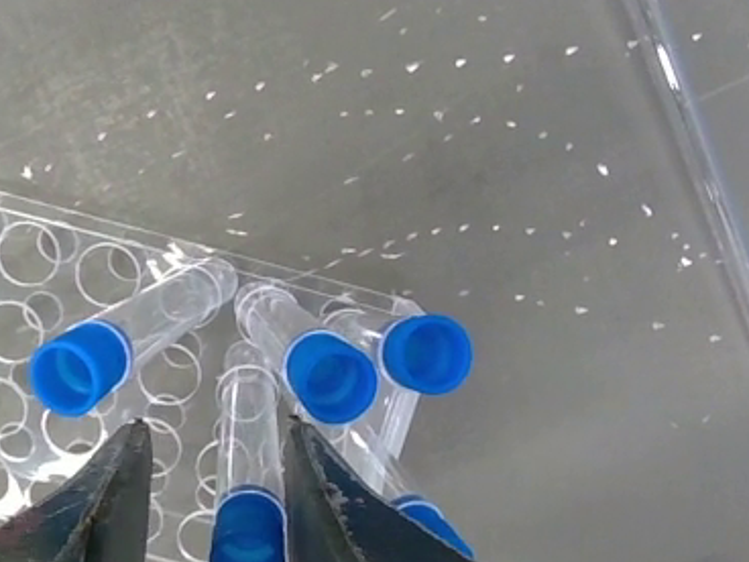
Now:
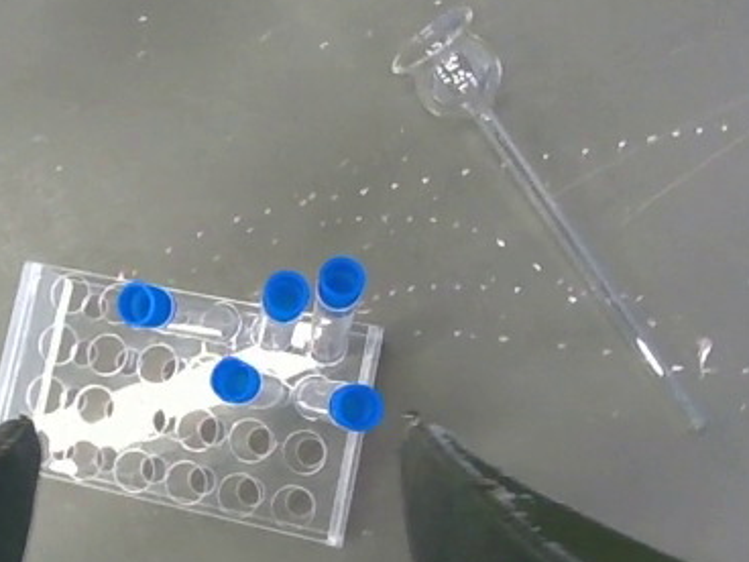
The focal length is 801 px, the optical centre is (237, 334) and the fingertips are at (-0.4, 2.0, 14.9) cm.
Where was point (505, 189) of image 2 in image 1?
[628, 84]
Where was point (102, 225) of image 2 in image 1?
out of view
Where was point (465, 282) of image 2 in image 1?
[541, 224]
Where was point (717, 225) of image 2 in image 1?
out of view
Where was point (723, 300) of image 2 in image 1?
out of view
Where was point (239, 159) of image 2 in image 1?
out of view
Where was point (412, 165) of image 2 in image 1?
[492, 31]
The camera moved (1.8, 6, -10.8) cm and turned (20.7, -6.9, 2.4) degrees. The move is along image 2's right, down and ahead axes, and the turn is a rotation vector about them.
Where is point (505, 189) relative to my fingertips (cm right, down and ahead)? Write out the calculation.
In image 1: (628, 84)
Lens distortion: small
With the camera's turn undone = (628, 84) rotated by (-20.7, 6.9, -2.4) degrees = (727, 357)
Shift in x = 727 - 505 = 222 px
Pixels from centre = 727 - 237 = 490 px
Depth = (focal length * move right - pixels from centre * move ahead) / shift = (801 * 1.8 - 490 * (-10.8)) / 222 = (1441.8 - (-5292)) / 222 = 6733.8 / 222 = 30.3 cm
Right of the camera = (x - centre x) * depth / focal length = (505 - 237) * 30.3 / 801 = 10.1 cm
Down from the camera = (y - centre y) * depth / focal length = (189 - 334) * 30.3 / 801 = -5.5 cm
Offset = (right, down, depth) - fingertips = (10.1, -5.5, 30.3) - (-0.4, 2.0, 14.9) = (10.5, -7.5, 15.4) cm
Is that point where the fingertips would close? no
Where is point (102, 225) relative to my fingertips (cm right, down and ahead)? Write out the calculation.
In image 1: out of view, so can't triangulate
Depth by eye ≈ 32.8 cm
Right of the camera = (x - centre x) * depth / focal length = (102 - 237) * 32.8 / 801 = -5.5 cm
Down from the camera = (y - centre y) * depth / focal length = (225 - 334) * 32.8 / 801 = -4.5 cm
Offset = (right, down, depth) - fingertips = (-5.5, -4.5, 32.8) - (-0.4, 2.0, 14.9) = (-5.1, -6.5, 17.9) cm
Is that point where the fingertips would close? no
